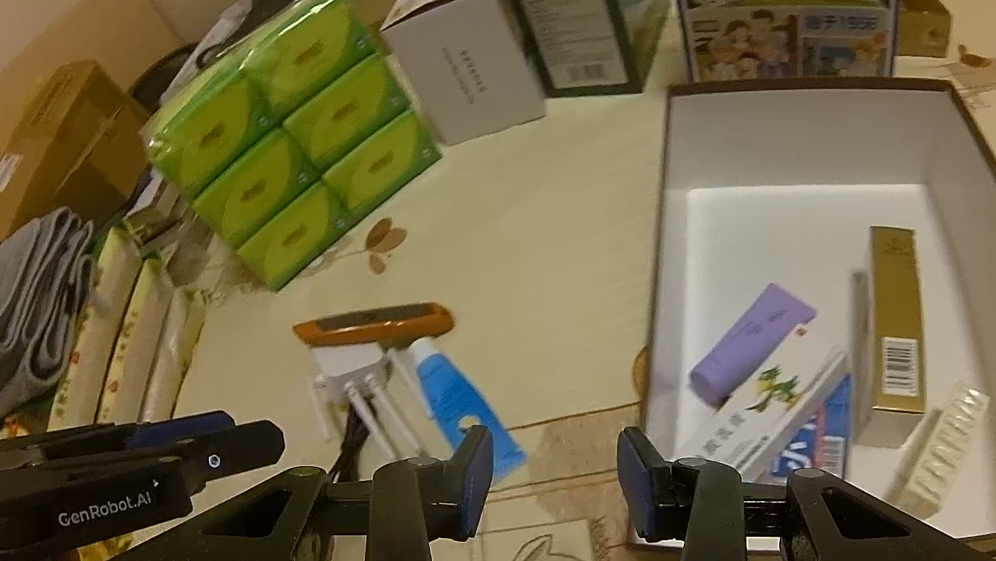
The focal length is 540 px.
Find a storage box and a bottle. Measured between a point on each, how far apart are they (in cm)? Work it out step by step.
Storage box: pixel (450, 34), depth ≈ 51.8 cm
Bottle: pixel (455, 402), depth ≈ 41.4 cm
Gap across the image ≈ 37.5 cm
Depth gap = 51.8 - 41.4 = 10.4 cm
Distance = sqrt(gap across the image^2 + depth gap^2) = sqrt(37.5^2 + 10.4^2) = 38.9 cm
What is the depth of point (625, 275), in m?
0.45
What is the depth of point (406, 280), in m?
0.53
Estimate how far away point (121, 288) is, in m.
0.50
